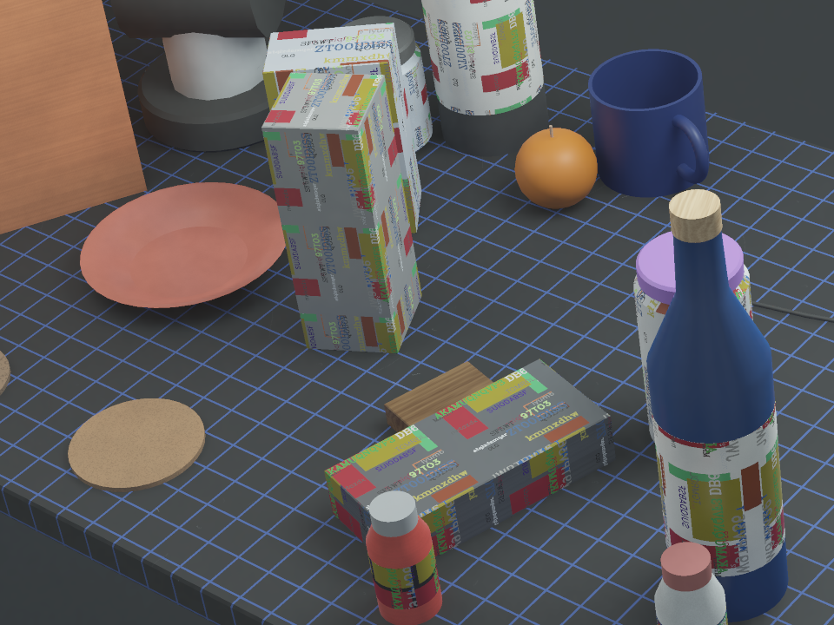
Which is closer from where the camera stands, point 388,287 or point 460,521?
point 460,521

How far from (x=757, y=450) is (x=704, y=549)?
0.07 m

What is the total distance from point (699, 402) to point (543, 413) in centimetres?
25.0

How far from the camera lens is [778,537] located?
1.72 meters

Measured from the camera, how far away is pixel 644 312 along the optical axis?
1803 mm

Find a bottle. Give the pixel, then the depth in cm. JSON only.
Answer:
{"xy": [689, 588], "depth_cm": 163.3}

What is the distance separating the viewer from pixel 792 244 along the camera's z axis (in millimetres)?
2048

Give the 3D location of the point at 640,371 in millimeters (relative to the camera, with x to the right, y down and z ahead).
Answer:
(161, 43, 1951)

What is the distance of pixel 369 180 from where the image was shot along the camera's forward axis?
192.0 cm

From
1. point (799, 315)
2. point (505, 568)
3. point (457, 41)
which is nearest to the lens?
point (505, 568)

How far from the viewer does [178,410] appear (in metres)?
1.98

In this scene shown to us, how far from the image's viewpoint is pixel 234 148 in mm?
2253

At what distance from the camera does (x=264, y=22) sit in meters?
2.21

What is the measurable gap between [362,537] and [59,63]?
520mm

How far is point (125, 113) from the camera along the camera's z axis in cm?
218.2

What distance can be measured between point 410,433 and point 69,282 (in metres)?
0.40

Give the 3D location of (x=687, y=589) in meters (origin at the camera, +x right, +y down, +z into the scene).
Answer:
(0.162, 0.167, 1.633)

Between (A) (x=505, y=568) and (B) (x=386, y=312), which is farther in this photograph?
(B) (x=386, y=312)
